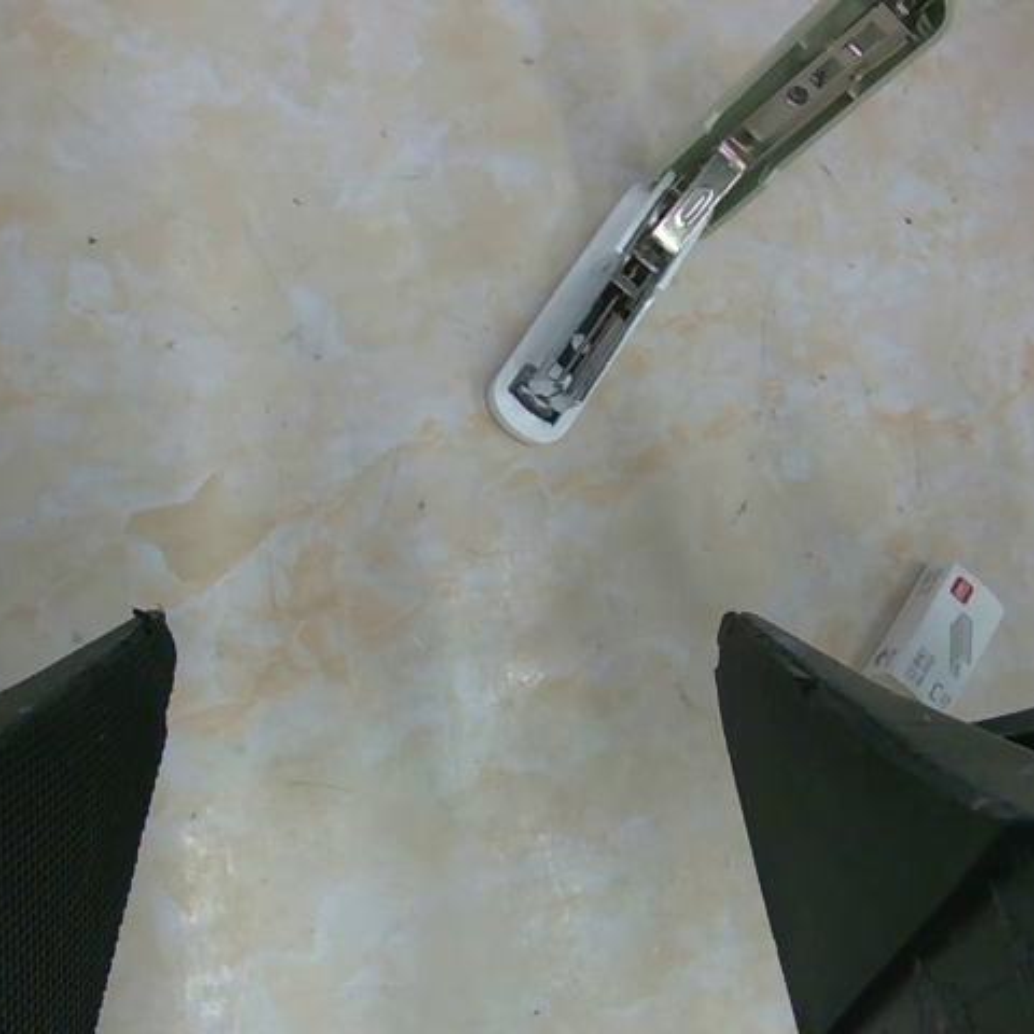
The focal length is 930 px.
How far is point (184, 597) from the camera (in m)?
0.275
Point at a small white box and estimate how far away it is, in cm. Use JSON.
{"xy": [935, 645], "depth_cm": 34.2}
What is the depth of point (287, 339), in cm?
29.2
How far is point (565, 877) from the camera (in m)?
0.305
